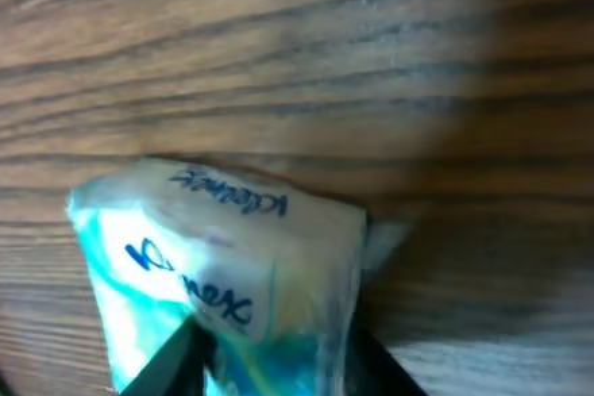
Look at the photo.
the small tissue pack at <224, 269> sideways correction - left by 0.5 inches
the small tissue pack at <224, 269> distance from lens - 3.2 inches
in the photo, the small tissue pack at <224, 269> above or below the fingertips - above
